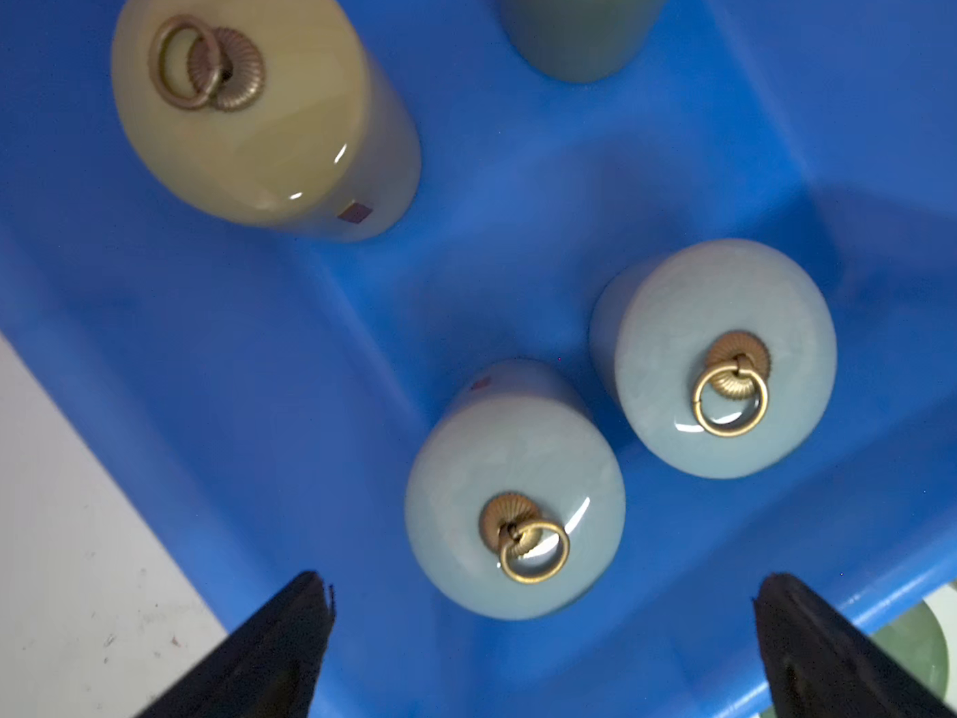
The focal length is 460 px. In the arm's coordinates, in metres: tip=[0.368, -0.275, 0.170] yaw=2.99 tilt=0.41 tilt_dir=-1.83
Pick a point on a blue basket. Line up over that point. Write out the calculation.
Blue basket: at (918, 112)
Spot straight below the gripper: (533, 488)
Error right in the picture ≈ 0.150 m
Error up in the picture ≈ 0.126 m
Picture right, in the arm's axes = (cos(yaw), sin(yaw)) = (cos(2.99), sin(2.99)) = (-0.989, 0.151)
Picture up, in the arm's axes = (-sin(yaw), cos(yaw)) = (-0.151, -0.989)
Move = error right · picture right + error up · picture up = 0.150 · (-0.989, 0.151) + 0.126 · (-0.151, -0.989) = (-0.167, -0.102) m
Target = tip + move = (0.368, -0.275) + (-0.167, -0.102) = (0.201, -0.377) m
Distance to move = √((-0.167)² + (-0.102)²) = 0.196 m
Lined up already (within 0.02 m)? 0.196 ≥ 0.02, so no
